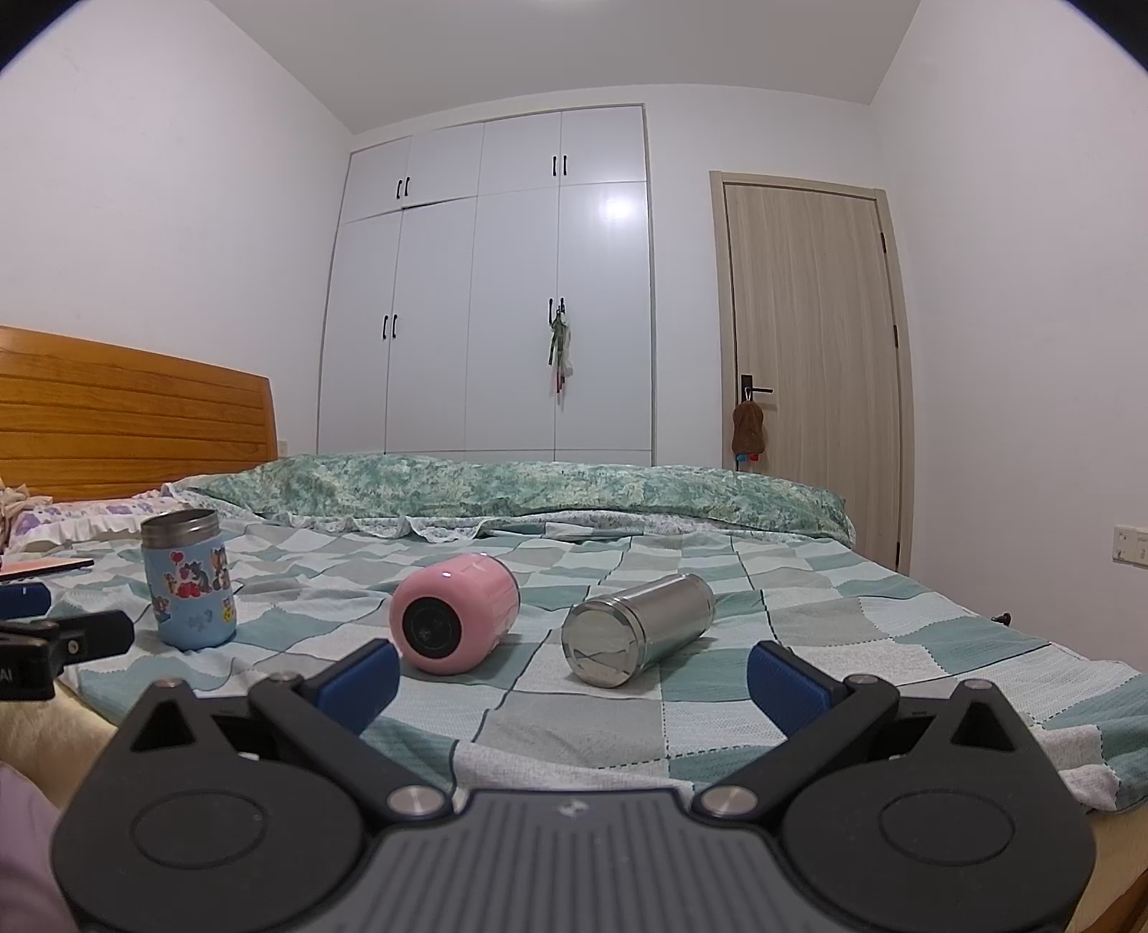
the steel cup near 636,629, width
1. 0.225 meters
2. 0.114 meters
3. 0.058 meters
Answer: 3
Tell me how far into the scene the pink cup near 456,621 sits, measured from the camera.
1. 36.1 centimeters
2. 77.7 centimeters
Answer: 1
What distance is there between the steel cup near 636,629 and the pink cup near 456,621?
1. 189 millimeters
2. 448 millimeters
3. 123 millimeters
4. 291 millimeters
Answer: 3
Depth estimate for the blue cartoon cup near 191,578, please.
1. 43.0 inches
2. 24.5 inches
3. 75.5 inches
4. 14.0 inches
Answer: 4
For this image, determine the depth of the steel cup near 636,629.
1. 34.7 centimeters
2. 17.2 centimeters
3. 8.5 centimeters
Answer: 1
